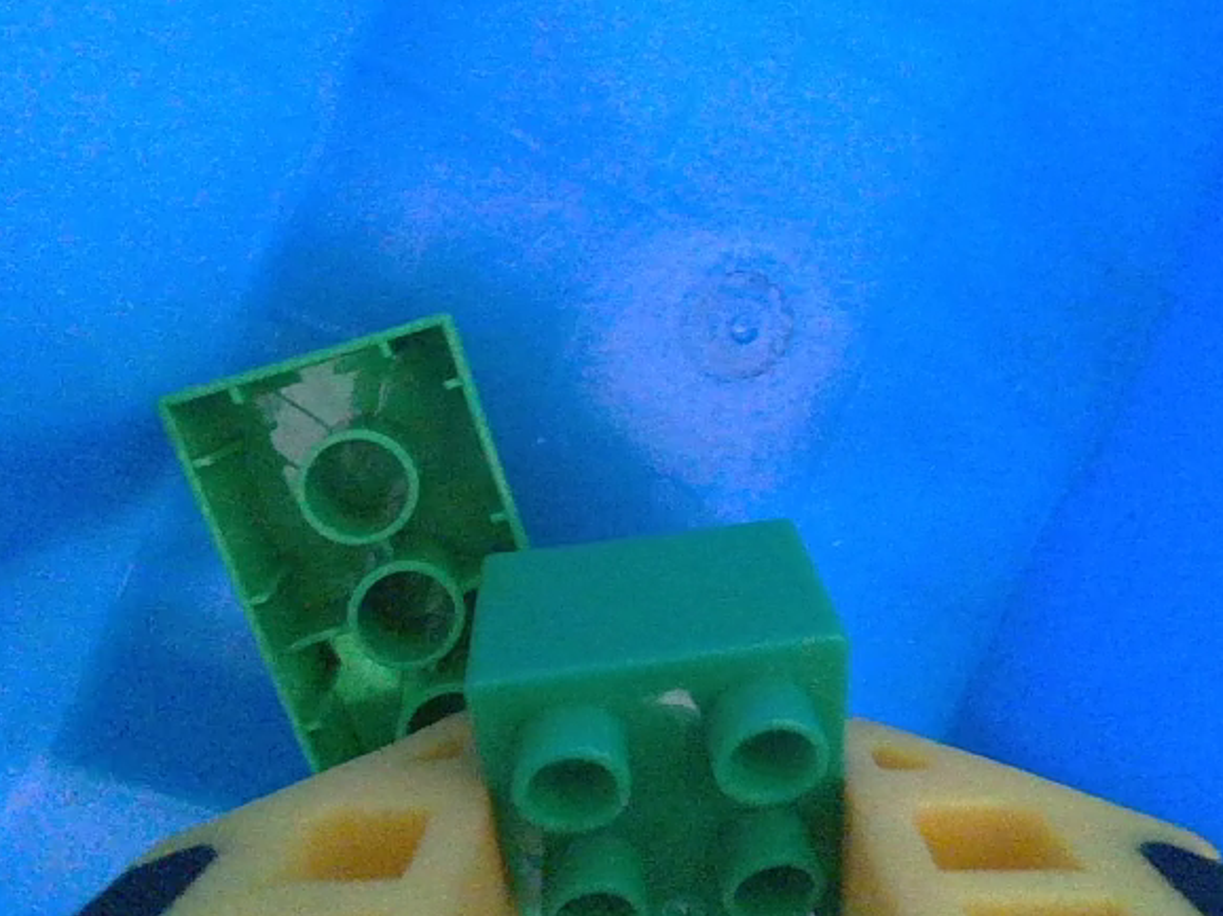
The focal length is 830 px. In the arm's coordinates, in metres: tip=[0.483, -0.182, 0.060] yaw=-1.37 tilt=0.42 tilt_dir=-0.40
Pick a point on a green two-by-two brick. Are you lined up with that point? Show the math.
Green two-by-two brick: at (661, 652)
Spot straight below the gripper: (671, 764)
Gap right in the image ≈ -0.007 m
Gap up in the image ≈ 0.021 m
Image right, in the arm's axes = (cos(yaw), sin(yaw)) = (cos(-1.37), sin(-1.37)) = (0.199, -0.980)
Image up, in the arm's axes = (-sin(yaw), cos(yaw)) = (0.980, 0.199)
Move = gap right · image right + gap up · image up = -0.007 · (0.199, -0.980) + 0.021 · (0.980, 0.199) = (0.019, 0.011) m
Target = tip + move = (0.483, -0.182) + (0.019, 0.011) = (0.502, -0.171) m
Length of the move = √(0.019² + 0.011²) = 0.022 m
Lined up (within 0.02 m)? 0.022 ≥ 0.02, so no
